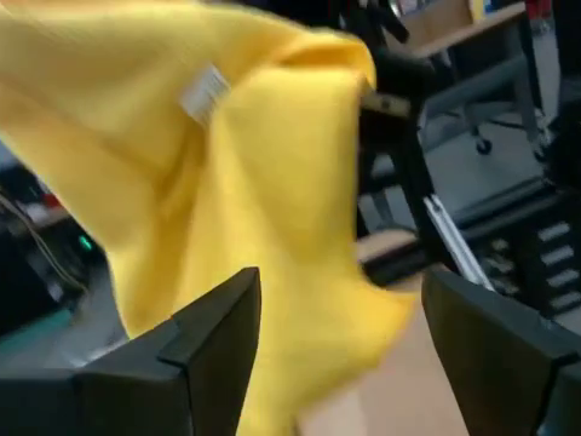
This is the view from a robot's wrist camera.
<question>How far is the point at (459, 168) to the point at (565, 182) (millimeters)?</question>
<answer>2765mm</answer>
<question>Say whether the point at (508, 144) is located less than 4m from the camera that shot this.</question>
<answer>Yes.</answer>
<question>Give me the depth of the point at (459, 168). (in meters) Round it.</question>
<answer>3.18m.</answer>
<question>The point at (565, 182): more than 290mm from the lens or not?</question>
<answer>Yes.</answer>
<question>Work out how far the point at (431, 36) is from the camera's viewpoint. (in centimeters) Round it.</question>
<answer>Close to 269cm.</answer>
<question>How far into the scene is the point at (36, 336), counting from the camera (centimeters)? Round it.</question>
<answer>It's about 405cm away.</answer>
